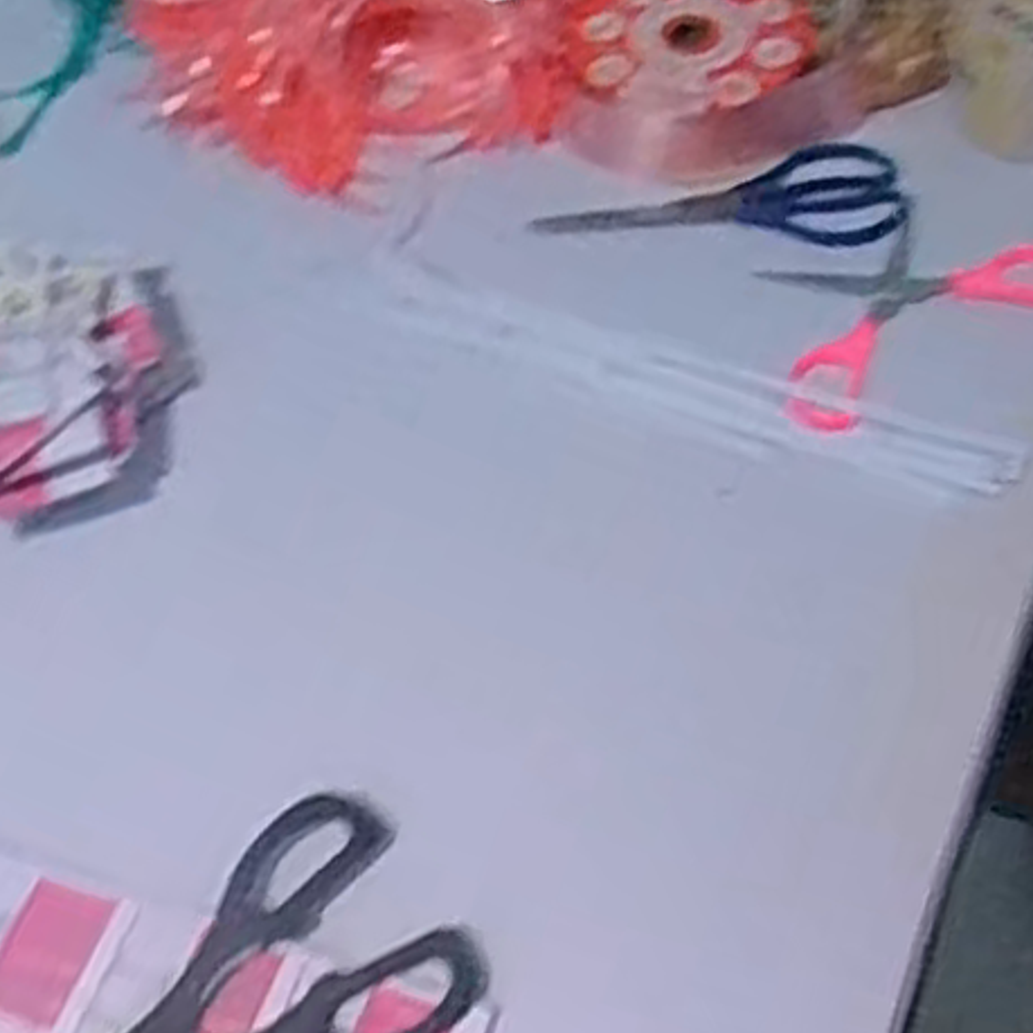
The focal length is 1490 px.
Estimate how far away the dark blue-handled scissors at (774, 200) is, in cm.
69.0
